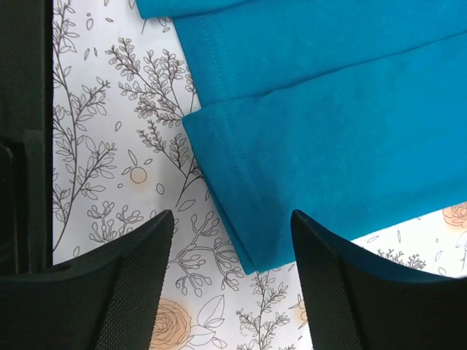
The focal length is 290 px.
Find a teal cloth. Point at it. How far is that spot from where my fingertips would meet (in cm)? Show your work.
Where the fingertips would meet: at (231, 215), depth ≈ 14.9 cm
Teal cloth: at (357, 146), depth ≈ 15.7 cm
Ahead = object depth - fingertip depth = 15.7 - 14.9 = 0.8 cm
Right of the fingertips ≈ 7.0 cm
Down from the fingertips ≈ -3.7 cm
Distance = √(ahead² + right² + down²) = √(0.8² + 7.0² + (-3.7)²) = 8.0 cm
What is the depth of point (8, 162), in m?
0.147
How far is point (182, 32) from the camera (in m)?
0.140
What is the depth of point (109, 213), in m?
0.160
